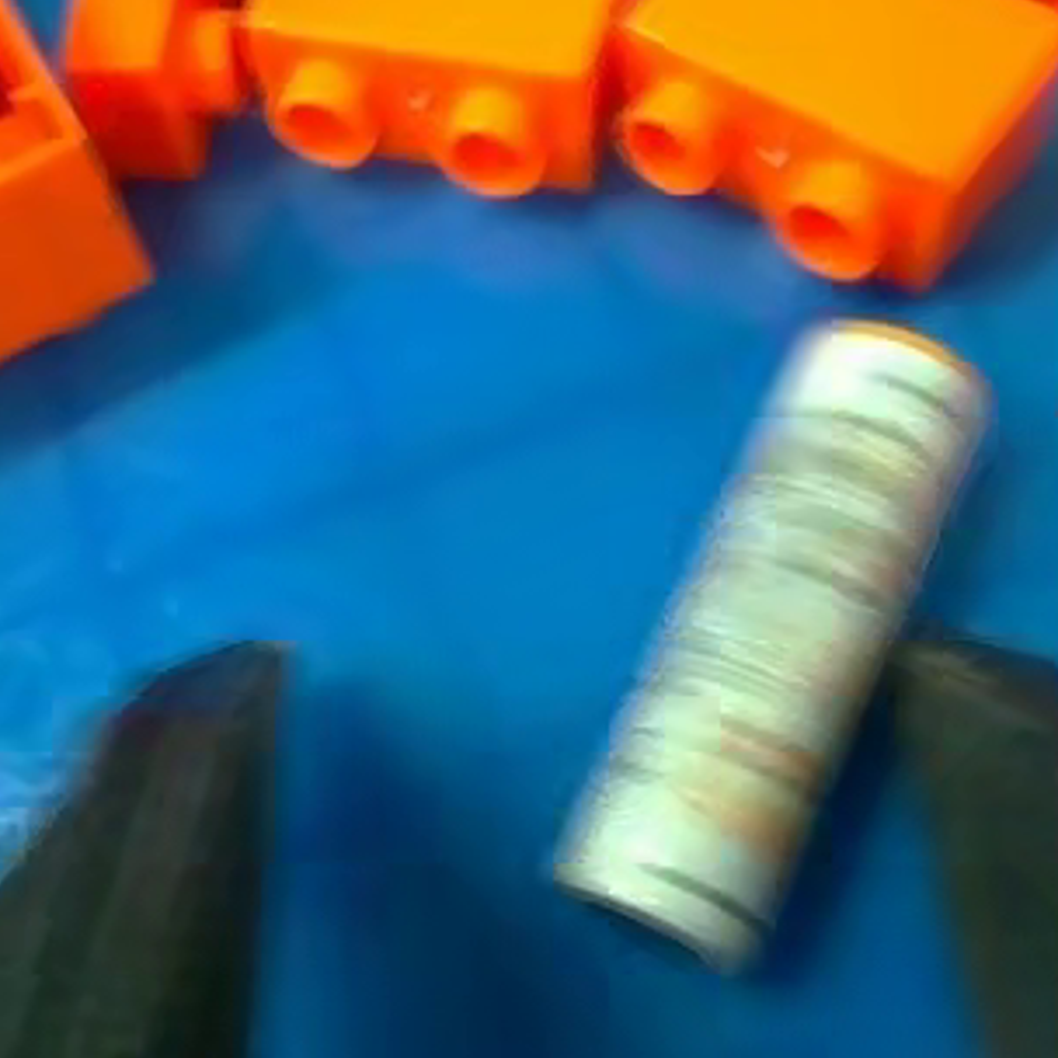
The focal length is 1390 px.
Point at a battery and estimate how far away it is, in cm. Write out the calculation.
Position in the image: (770, 642)
Edges: (680, 586), (876, 678)
Span in pixels = sqrt((876 - 680)^2 + (678 - 586)^2) = 217 px
Real span: about 1.5 cm
Distance from the camera = focal length * real span / span in pixels = 1390 * 1.5 / 217 = 9.6 cm
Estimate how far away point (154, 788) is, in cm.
7.8
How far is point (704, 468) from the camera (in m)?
0.114
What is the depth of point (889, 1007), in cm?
9.5
